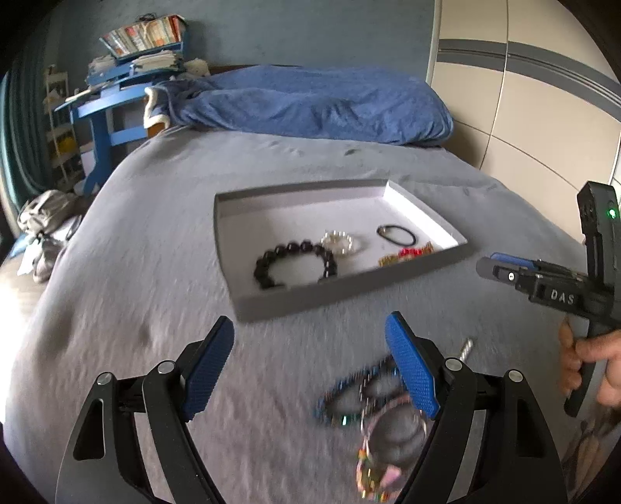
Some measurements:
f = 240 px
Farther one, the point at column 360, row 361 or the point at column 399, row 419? point at column 360, row 361
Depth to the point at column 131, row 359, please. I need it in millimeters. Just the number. 145
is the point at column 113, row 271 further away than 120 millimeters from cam yes
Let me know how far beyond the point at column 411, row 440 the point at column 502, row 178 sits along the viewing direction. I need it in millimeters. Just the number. 980
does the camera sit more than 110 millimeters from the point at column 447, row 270 yes
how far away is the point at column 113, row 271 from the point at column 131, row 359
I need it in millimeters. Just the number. 120
